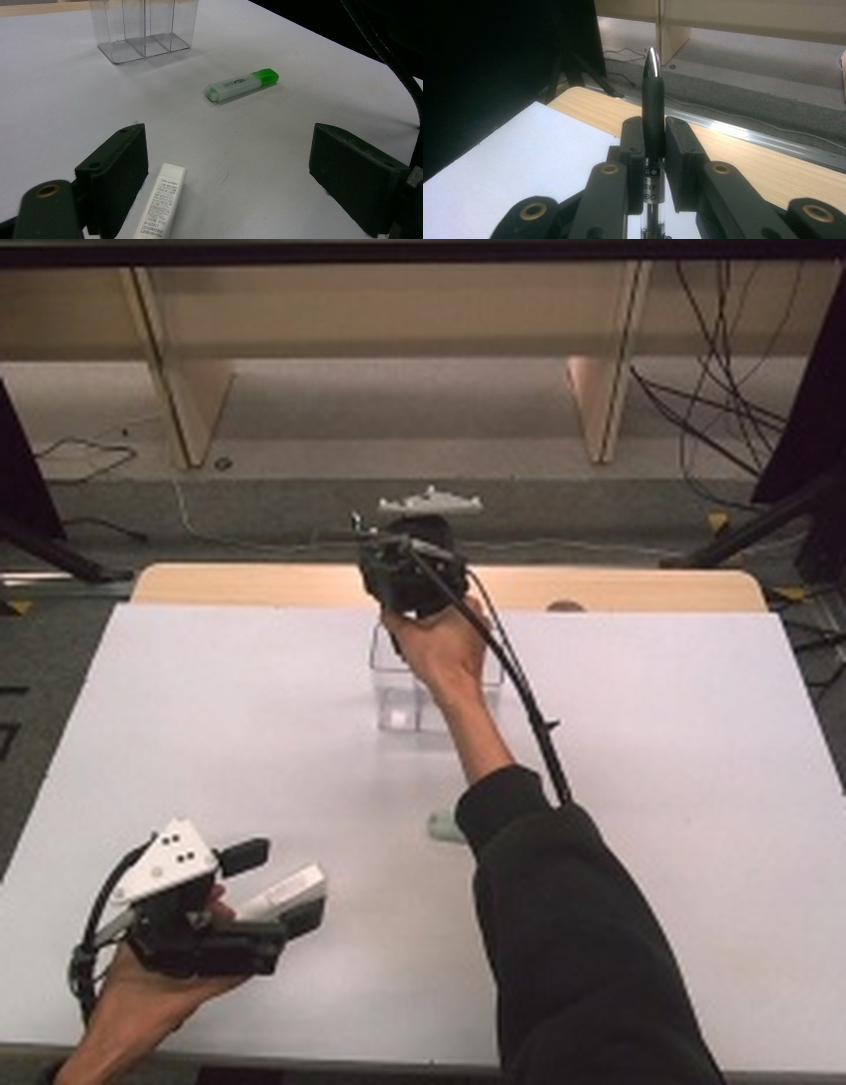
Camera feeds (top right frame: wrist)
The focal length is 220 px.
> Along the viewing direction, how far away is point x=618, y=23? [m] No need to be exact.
2.50 m from the camera.
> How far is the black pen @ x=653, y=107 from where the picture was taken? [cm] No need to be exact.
9 cm or so.
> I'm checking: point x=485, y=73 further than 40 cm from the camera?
Yes.
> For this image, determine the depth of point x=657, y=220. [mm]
Point x=657, y=220 sits about 86 mm away.
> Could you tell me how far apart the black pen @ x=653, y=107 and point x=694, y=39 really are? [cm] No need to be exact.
About 218 cm apart.
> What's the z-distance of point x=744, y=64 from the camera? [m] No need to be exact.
It's roughly 1.68 m from the lens.
